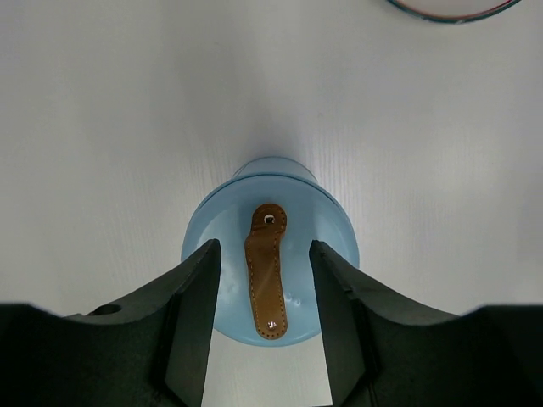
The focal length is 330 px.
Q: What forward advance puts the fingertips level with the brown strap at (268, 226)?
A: ~1.0 in
